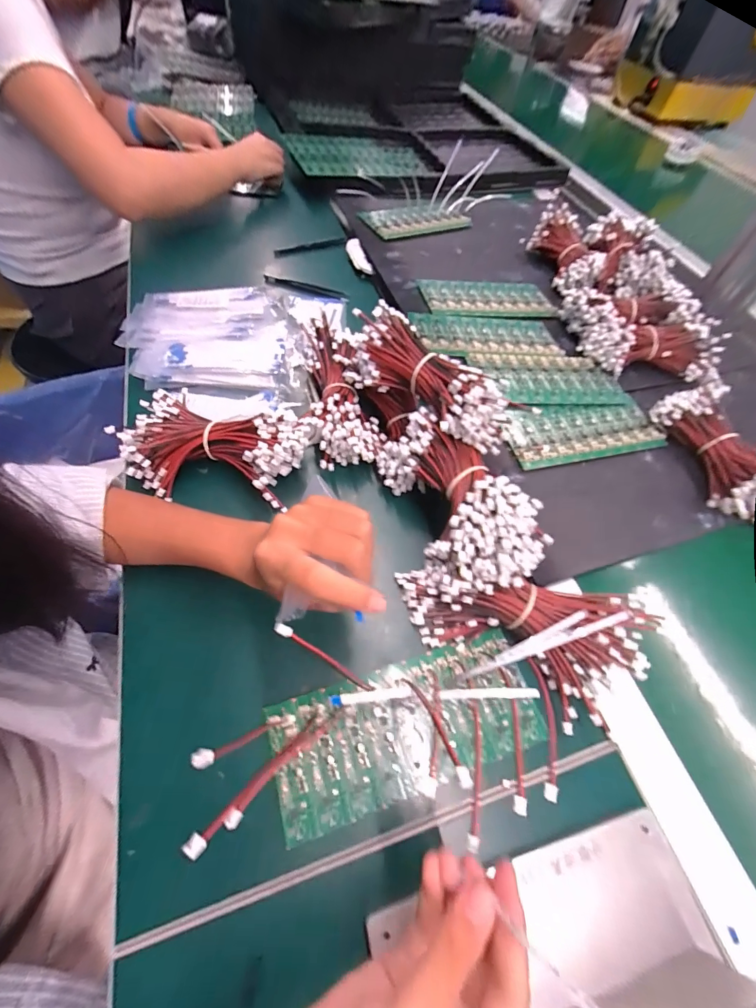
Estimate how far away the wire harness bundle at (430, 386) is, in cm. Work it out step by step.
Edge pixels: (355, 333), (506, 434)
Actual span ≈ 16.7 cm
Span in the image = √((506 − 355)² + (434 − 333)²) = 182 px
Focal length ≈ 380 px
Distance = focal length × actual span / span in the image = 380 × 16.7 / 182 = 34.9 cm
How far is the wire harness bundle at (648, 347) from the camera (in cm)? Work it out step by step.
Edge pixels: (573, 332), (707, 370)
Actual span ≈ 18.0 cm
Span in the image = √((707 − 573)² + (370 − 332)²) = 139 px
Distance = focal length × actual span / span in the image = 380 × 18.0 / 139 = 49.2 cm
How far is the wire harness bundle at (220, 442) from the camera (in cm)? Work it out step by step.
Edge pixels: (116, 433), (300, 466)
Actual span ≈ 18.2 cm
Span in the image = √((300 − 116)² + (466 − 433)²) = 187 px
Distance = focal length × actual span / span in the image = 380 × 18.2 / 187 = 37.0 cm
